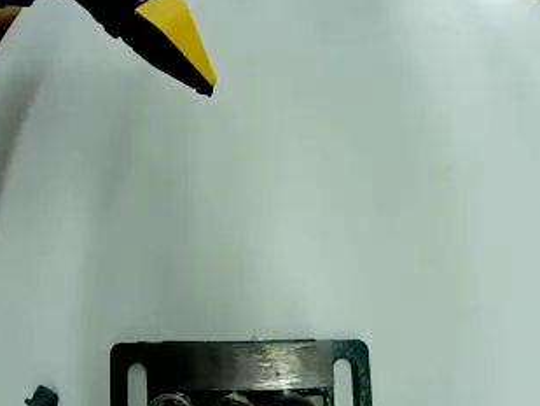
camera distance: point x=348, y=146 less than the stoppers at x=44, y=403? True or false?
false
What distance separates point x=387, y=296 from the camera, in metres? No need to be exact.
approx. 0.20 metres
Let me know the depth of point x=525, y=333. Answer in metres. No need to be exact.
approx. 0.20 metres
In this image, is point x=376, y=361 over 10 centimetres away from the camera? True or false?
true
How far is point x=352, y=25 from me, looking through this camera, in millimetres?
approx. 313 millimetres
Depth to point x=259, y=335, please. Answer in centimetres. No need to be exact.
approx. 19 centimetres
